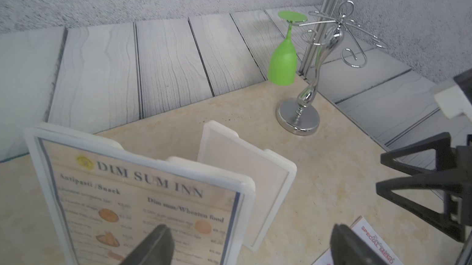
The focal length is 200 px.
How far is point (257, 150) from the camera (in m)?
0.312
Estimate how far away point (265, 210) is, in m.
0.348
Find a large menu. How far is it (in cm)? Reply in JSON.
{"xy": [142, 207], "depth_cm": 20.8}
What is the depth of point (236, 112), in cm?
64.7
